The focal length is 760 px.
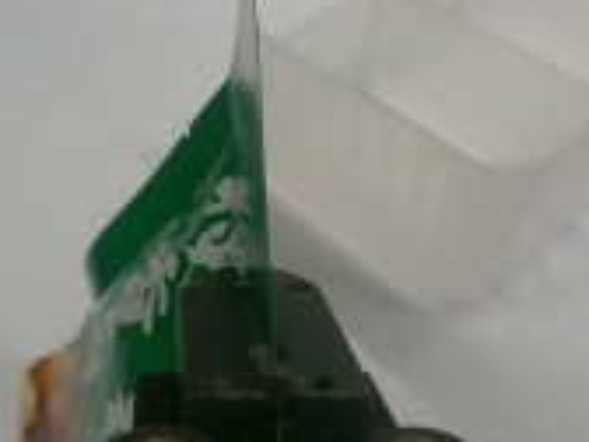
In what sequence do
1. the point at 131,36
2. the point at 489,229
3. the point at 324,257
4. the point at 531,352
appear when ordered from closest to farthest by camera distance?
the point at 489,229, the point at 531,352, the point at 324,257, the point at 131,36

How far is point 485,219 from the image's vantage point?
10.54 inches

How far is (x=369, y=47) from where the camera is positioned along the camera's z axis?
38.7 cm

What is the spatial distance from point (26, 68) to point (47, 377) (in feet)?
0.662

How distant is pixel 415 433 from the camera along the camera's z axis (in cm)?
7.6

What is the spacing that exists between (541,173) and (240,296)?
0.540 feet

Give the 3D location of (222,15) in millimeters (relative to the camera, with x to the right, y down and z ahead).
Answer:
(-44, -119, 454)

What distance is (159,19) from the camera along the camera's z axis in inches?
17.76

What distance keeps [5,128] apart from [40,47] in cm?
6.7

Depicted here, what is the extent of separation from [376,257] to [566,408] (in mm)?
92

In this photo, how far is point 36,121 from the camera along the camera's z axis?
0.394m

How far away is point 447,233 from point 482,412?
0.231ft

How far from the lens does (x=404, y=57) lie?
0.386 meters

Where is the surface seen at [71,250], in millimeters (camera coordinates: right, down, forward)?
(-102, 13, 339)

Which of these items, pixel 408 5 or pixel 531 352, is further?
pixel 408 5

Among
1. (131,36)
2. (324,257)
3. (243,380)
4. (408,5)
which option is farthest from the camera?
(131,36)

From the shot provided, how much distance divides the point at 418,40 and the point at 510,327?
0.475ft

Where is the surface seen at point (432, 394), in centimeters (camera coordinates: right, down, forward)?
(5.2, 6.7, 29.7)

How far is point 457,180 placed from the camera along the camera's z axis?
25.6cm

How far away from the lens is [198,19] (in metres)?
0.452

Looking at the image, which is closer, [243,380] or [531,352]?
[243,380]

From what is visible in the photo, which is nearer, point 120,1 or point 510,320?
point 510,320

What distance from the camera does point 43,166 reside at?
1.219 ft
